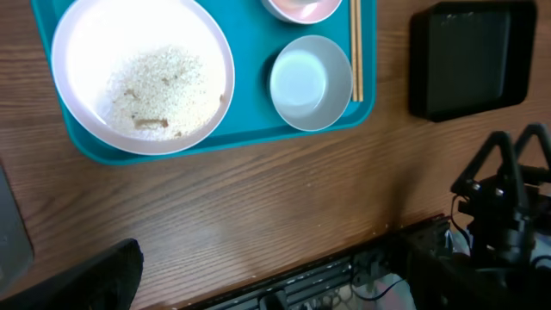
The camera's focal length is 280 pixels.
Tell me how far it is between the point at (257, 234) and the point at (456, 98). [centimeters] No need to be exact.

~46 centimeters.

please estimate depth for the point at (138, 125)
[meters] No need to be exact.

~0.33 meters.

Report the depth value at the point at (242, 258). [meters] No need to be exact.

~0.43 meters.

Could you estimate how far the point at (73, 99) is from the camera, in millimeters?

~294 millimeters.

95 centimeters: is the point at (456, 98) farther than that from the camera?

No.

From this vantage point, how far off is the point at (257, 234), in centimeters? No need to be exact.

~43 centimeters.

